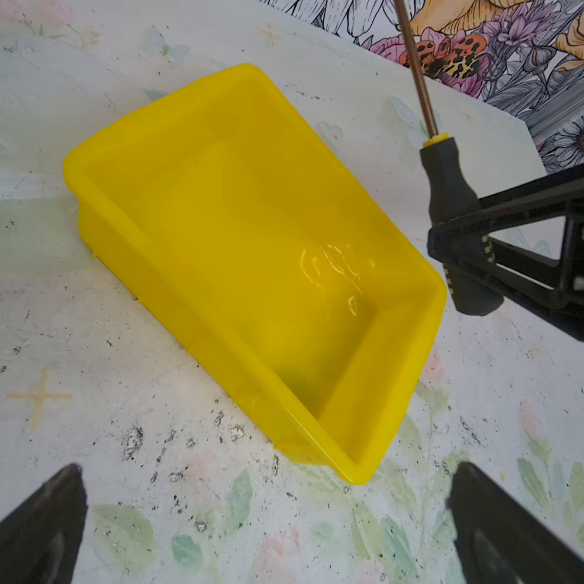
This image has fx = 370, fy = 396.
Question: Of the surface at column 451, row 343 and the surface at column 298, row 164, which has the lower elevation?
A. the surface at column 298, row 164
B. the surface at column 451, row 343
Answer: B.

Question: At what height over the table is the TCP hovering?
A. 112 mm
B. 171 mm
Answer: B.

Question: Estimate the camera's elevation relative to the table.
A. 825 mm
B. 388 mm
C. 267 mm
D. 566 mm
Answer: C.

